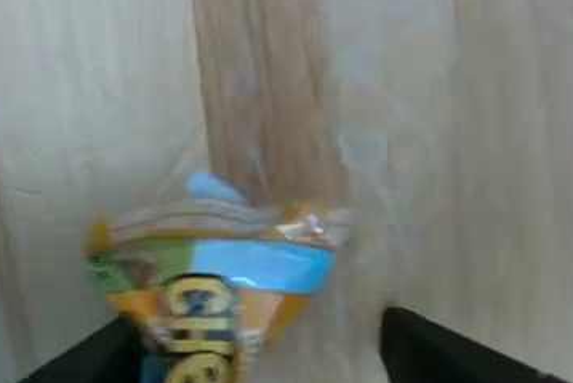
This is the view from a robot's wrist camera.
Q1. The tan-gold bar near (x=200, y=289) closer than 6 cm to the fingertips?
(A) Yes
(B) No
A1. (A)

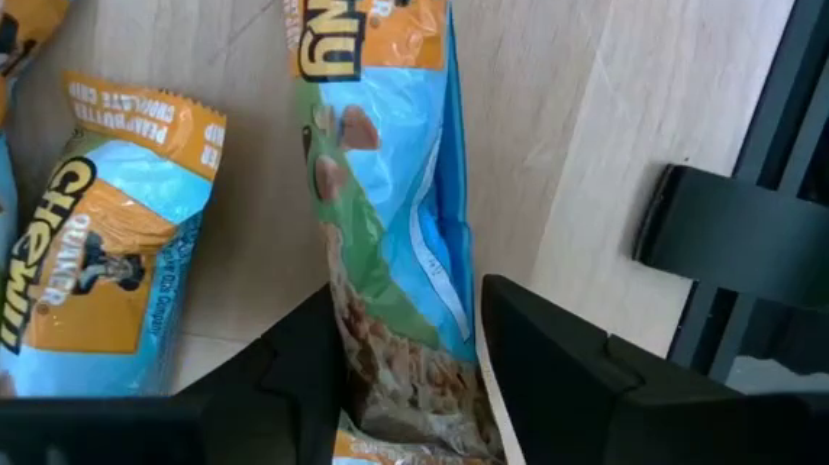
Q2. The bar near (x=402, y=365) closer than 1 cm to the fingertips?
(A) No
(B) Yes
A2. (A)

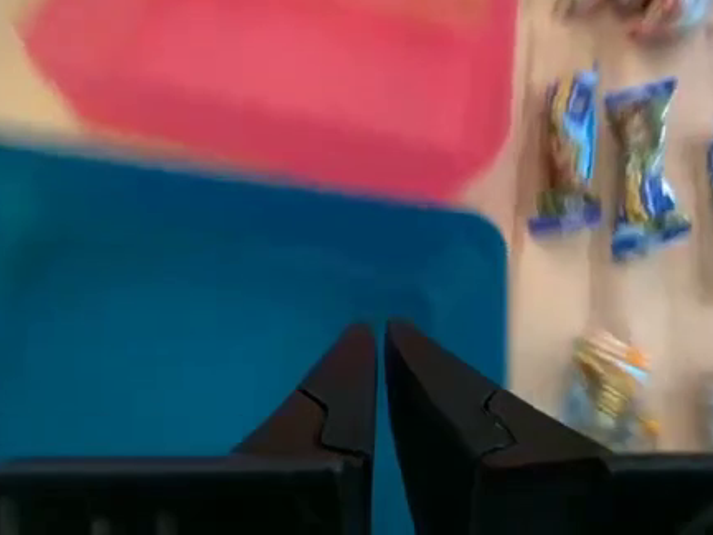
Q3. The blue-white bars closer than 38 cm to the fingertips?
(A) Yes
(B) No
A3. (A)

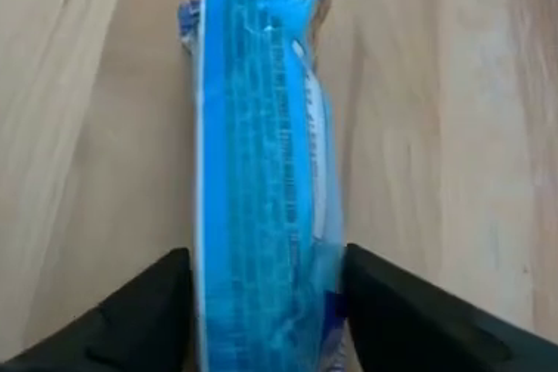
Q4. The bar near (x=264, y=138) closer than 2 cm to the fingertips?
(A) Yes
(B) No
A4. (B)

